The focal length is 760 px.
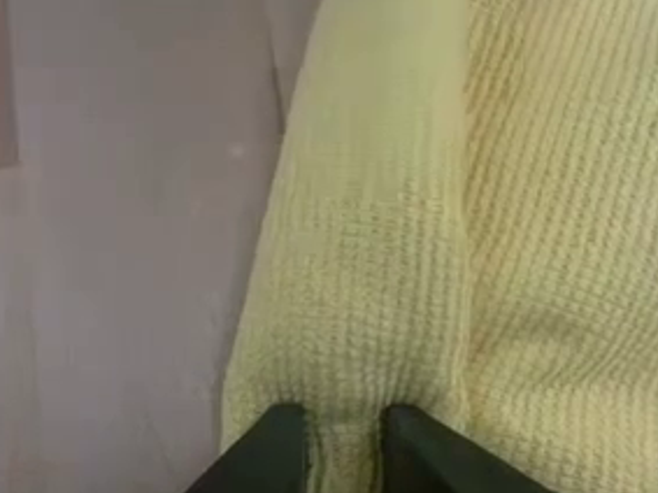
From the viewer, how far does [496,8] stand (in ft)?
0.44

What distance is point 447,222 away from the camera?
0.372 feet

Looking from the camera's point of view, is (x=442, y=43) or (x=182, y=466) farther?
(x=442, y=43)

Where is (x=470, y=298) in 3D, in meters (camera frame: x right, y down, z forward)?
(0.021, 0.008, 0.113)

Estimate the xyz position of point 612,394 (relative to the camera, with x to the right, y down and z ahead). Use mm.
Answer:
(43, 22, 117)

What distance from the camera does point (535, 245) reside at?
0.12 m

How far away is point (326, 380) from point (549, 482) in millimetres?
36

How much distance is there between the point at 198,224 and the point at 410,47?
4.3 centimetres

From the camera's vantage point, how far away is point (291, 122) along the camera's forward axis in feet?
0.38

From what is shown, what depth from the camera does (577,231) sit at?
12.1cm

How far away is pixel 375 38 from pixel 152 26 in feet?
0.11

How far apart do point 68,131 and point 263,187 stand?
1.16 inches

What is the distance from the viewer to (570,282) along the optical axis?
118 mm

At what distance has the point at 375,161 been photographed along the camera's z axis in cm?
11.4

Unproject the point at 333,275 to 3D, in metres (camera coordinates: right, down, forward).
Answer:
(0.000, 0.004, 0.108)

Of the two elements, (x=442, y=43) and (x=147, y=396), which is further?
(x=442, y=43)

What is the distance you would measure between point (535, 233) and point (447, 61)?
3.1cm

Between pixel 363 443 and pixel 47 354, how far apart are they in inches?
1.76

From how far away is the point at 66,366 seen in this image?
100mm

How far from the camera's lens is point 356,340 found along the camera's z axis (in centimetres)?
10.5
